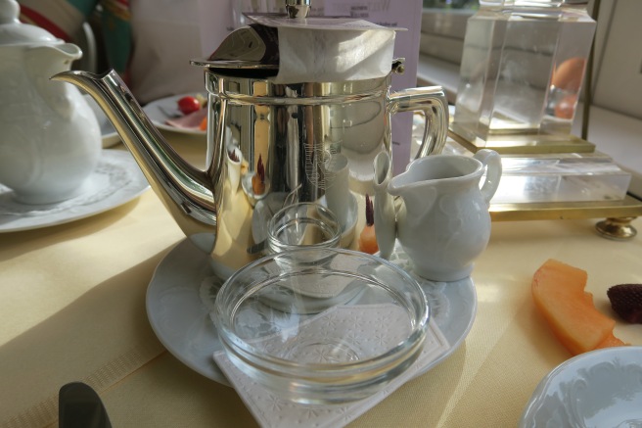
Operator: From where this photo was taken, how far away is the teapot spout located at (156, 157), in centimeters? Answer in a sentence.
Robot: The z-distance from the camera to the teapot spout located at (156, 157) is 34.3 cm.
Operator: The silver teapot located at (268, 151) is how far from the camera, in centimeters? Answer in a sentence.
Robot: Measured from the camera, the silver teapot located at (268, 151) is 32.0 cm away.
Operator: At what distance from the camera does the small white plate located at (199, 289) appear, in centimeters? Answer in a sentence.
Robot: The small white plate located at (199, 289) lies at roughly 35.3 cm from the camera.
